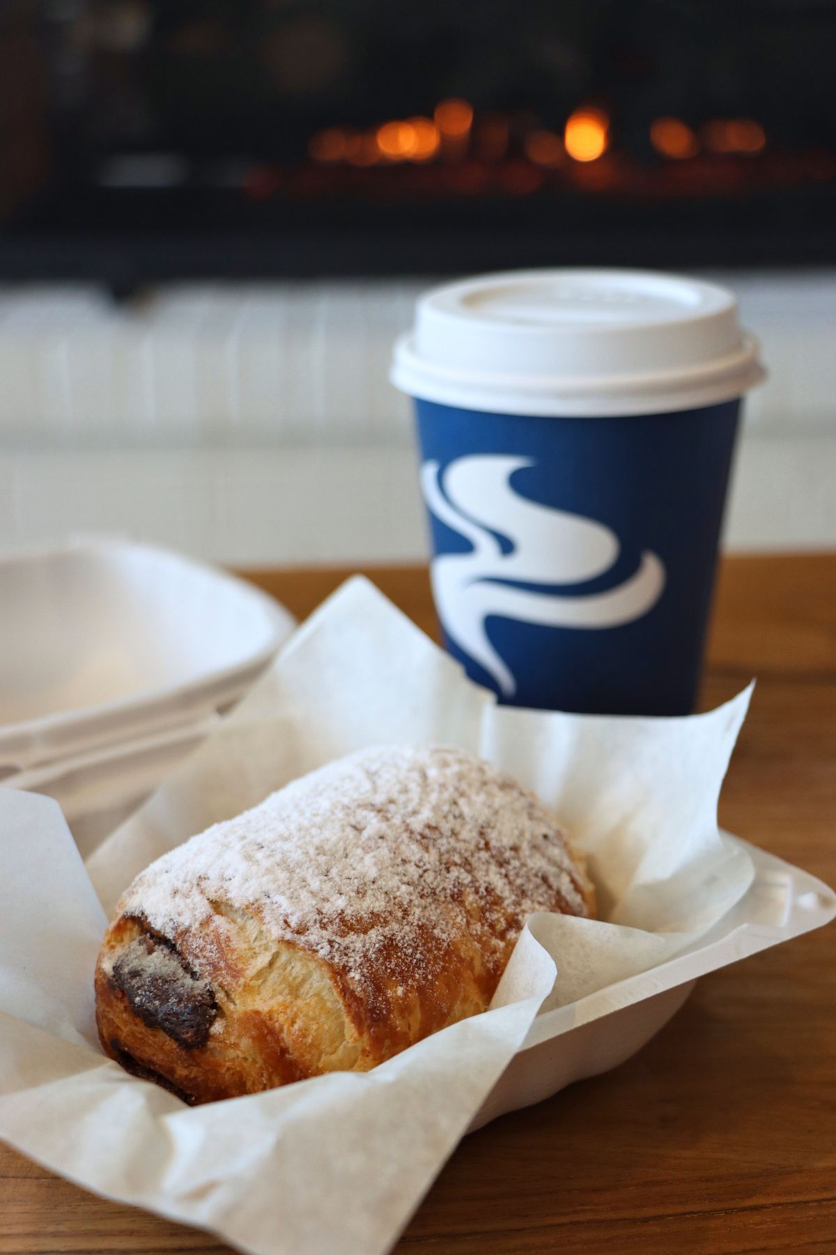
**Question:** I wonder which is bigger, the paper container lid at (577, 344) or the blue paper coffee cup.
(a) the paper container lid
(b) the blue paper coffee cup
**Answer:** (b)

**Question:** Determine the physical width of the blue paper coffee cup.
(a) 76 millimeters
(b) 16 millimeters
(c) 35 millimeters
(d) 7 millimeters
**Answer:** (a)

**Question:** i need the depth for the blue paper coffee cup
(a) 483 millimeters
(b) 245 millimeters
**Answer:** (a)

**Question:** what depth is the paper container lid at (577, 344) at
(a) 772 millimeters
(b) 471 millimeters
**Answer:** (b)

**Question:** I'd like to know the distance between the blue paper coffee cup at (577, 477) and the paper container lid at (577, 344).
(a) 33 millimeters
(b) 86 millimeters
(c) 53 millimeters
(d) 21 millimeters
**Answer:** (a)

**Question:** Say the depth of the chocolate croissant.
(a) 349 millimeters
(b) 185 millimeters
**Answer:** (a)

